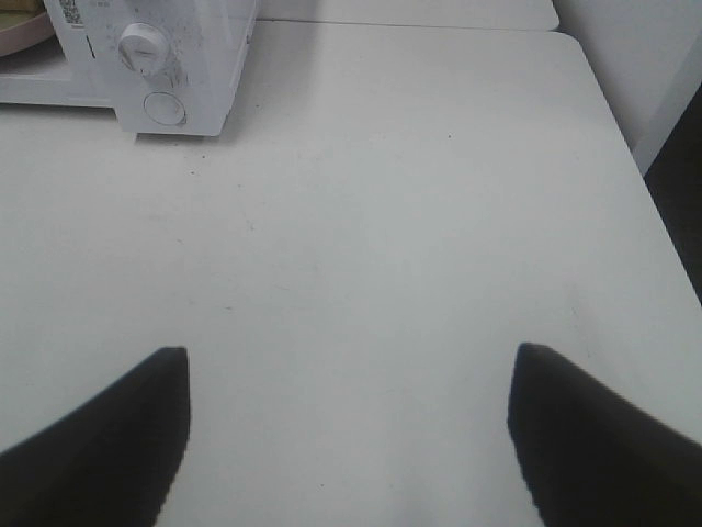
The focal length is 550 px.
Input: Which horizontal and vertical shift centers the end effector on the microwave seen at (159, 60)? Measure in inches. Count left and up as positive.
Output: +5.7, +2.0
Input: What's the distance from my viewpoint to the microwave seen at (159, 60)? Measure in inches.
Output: 17.2
